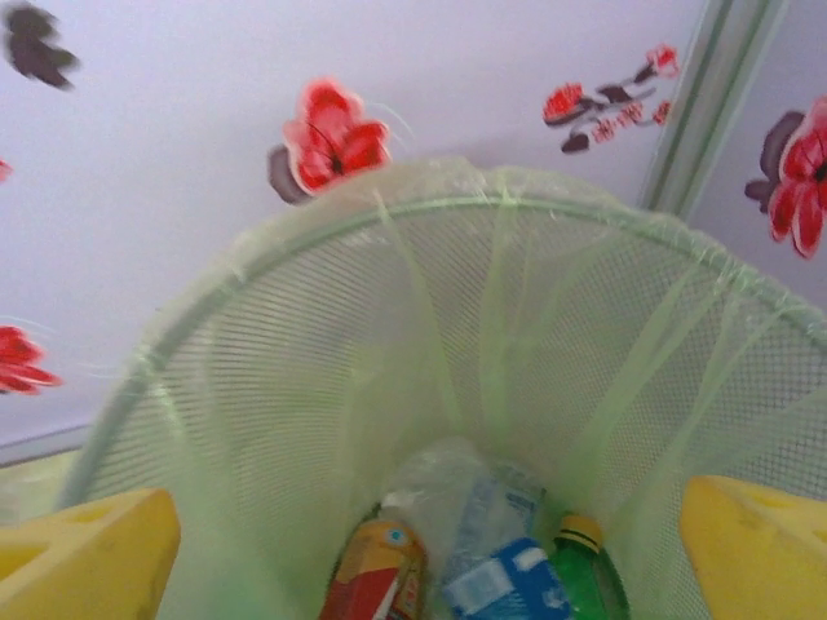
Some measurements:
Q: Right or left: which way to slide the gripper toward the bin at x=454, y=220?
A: right
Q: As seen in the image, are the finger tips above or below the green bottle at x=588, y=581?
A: above
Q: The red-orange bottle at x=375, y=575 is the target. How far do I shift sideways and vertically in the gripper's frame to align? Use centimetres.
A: left by 2.9 / down by 22.2
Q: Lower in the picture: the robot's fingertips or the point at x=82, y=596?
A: the point at x=82, y=596
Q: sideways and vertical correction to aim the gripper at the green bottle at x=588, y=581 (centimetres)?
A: right by 11.7 / down by 24.4
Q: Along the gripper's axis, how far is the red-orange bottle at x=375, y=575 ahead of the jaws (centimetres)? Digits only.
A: 15.5
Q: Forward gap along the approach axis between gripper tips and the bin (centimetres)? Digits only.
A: 15.6
